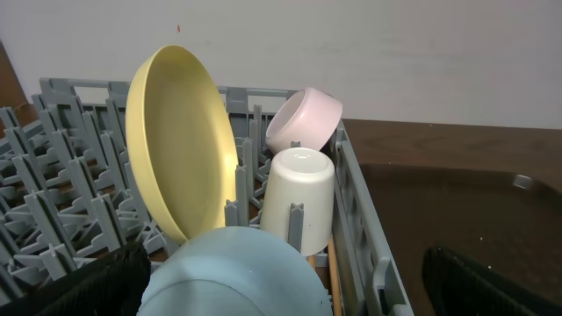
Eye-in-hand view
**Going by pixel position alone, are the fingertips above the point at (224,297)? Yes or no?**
Yes

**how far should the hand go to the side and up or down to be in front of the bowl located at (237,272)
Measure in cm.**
Left 2.2 cm, then down 3.9 cm

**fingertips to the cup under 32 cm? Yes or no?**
Yes

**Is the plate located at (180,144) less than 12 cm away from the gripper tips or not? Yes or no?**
No

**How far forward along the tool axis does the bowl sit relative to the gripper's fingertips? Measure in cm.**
3.0 cm

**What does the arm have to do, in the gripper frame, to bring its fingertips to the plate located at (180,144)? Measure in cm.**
Left 10.1 cm, then down 3.8 cm, then forward 18.7 cm

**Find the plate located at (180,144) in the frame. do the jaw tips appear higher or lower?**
Lower

